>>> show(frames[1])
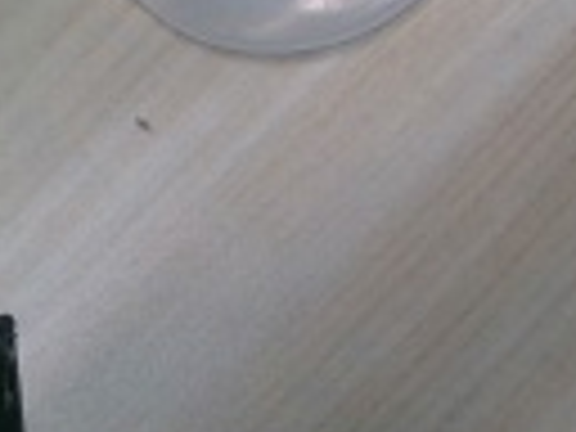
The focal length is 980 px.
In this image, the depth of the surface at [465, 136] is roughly 141 millimeters.
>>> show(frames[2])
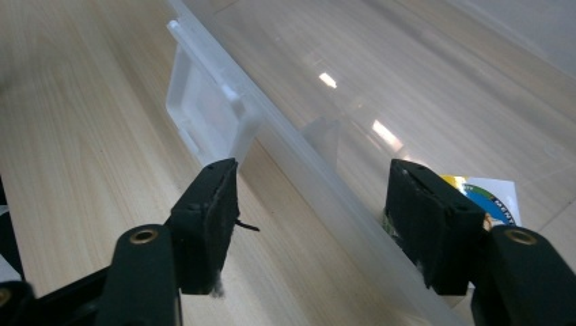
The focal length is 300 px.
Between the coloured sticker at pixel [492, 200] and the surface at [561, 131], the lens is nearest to the coloured sticker at pixel [492, 200].
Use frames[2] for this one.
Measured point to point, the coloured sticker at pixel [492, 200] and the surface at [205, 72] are 132 millimeters apart.
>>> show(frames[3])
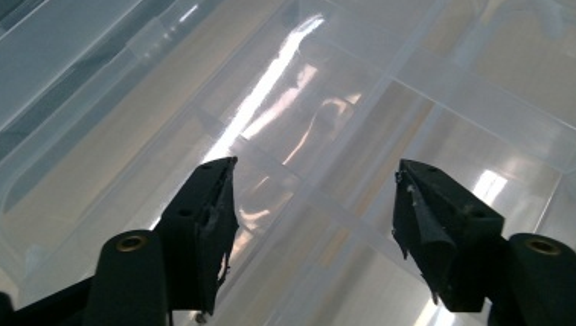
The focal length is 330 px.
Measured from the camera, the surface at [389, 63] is 313 millimeters away.
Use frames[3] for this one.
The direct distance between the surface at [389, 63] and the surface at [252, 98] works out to 133 millimeters.
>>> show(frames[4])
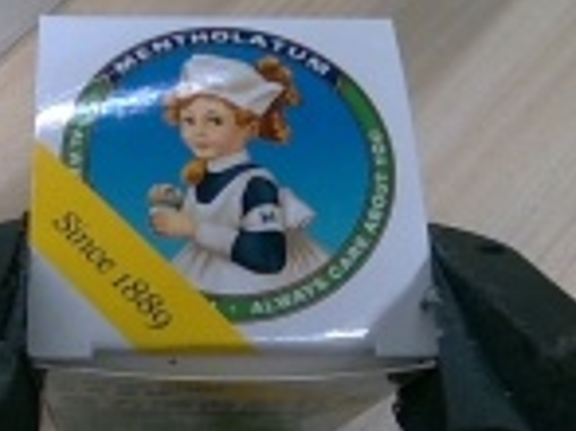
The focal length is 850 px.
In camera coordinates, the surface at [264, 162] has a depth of 86 millimeters.
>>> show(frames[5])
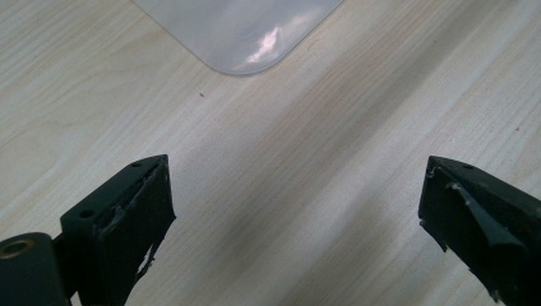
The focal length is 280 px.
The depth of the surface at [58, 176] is 137 millimeters.
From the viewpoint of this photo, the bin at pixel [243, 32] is 153 millimeters away.
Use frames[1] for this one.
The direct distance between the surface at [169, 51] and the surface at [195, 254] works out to 34 millimeters.
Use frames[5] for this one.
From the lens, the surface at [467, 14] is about 146 millimeters away.
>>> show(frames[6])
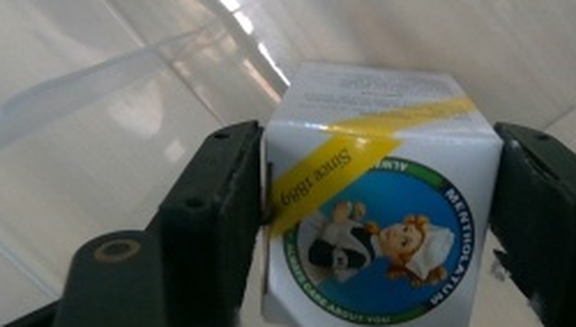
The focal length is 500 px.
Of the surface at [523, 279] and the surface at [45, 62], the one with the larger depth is the surface at [45, 62].
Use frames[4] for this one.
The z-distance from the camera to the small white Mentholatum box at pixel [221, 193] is 84 millimeters.
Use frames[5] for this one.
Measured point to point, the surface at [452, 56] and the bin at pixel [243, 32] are 110 millimeters apart.
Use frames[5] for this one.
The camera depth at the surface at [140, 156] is 137 millimeters.
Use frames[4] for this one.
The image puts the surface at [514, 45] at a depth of 192 millimeters.
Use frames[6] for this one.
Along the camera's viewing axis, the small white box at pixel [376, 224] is 83 millimeters out.
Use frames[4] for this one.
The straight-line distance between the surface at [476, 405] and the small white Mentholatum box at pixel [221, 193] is 31 millimeters.
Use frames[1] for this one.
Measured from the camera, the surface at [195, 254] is 142 millimeters away.
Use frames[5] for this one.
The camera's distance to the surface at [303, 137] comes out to 133 millimeters.
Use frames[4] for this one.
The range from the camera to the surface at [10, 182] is 161 millimeters.
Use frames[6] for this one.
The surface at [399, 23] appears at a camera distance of 147 millimeters.
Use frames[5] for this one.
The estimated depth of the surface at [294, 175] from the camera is 128 millimeters.
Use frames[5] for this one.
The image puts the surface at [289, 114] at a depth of 137 millimeters.
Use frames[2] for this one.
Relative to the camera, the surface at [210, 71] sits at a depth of 128 millimeters.
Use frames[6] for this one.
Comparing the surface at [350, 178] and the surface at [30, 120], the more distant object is the surface at [30, 120].
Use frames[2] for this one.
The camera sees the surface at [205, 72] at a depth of 131 millimeters.
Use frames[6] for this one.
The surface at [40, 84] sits 167 millimeters from the camera.
